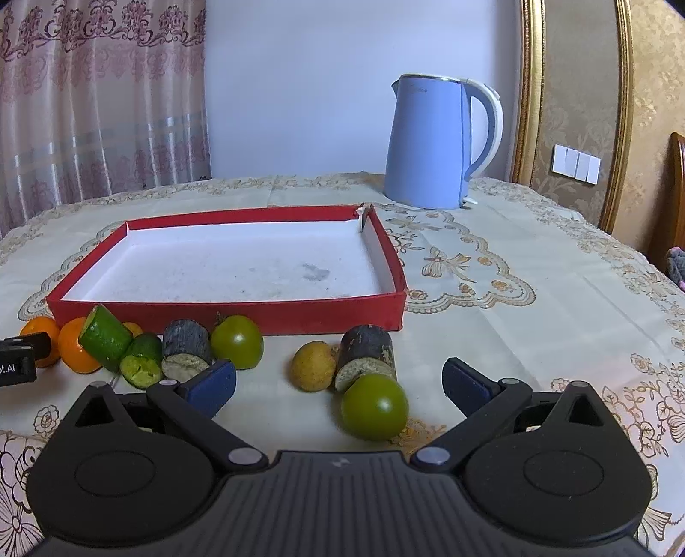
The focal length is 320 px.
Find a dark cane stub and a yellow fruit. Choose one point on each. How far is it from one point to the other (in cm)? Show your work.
Dark cane stub: pixel (186, 349), depth: about 17.4 cm
Yellow fruit: pixel (313, 366), depth: about 18.3 cm
Difference across the image: about 7.7 cm
Depth difference = 18.3 - 17.4 = 0.9 cm
Distance = sqrt(difference across the image^2 + depth difference^2) = sqrt(7.7^2 + 0.9^2) = 7.8 cm
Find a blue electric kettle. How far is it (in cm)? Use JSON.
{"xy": [436, 142], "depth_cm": 47.2}
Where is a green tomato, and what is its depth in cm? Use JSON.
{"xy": [236, 347], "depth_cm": 19.2}
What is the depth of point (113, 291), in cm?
27.3
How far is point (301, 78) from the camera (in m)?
1.03
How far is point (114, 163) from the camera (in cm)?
85.3
